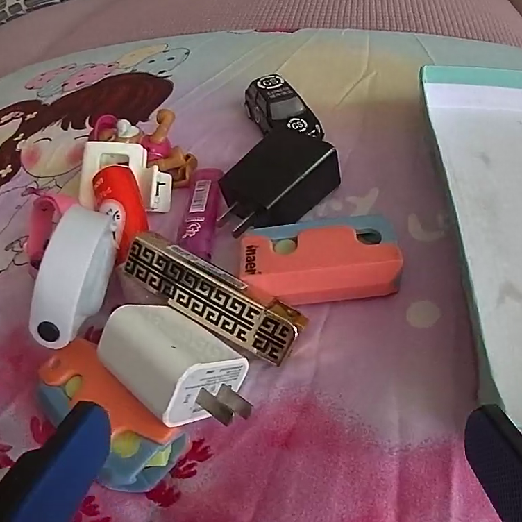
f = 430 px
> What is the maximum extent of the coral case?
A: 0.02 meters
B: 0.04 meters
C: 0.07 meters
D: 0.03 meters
C
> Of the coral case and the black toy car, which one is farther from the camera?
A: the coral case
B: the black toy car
B
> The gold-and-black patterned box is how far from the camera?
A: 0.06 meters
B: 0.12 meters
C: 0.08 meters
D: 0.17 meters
D
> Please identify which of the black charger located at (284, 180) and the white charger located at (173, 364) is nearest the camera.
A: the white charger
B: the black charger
A
